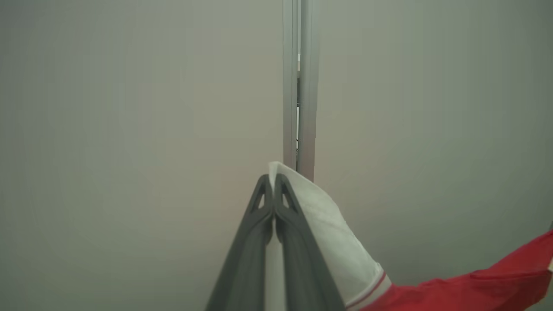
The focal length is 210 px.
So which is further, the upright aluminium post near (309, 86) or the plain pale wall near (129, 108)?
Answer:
The upright aluminium post.
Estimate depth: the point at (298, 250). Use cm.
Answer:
7 cm.
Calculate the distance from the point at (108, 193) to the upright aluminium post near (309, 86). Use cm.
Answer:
44 cm.
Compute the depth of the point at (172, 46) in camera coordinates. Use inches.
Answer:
14 in.
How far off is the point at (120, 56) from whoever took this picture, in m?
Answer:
0.34 m.
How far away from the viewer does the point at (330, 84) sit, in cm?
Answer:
45 cm.
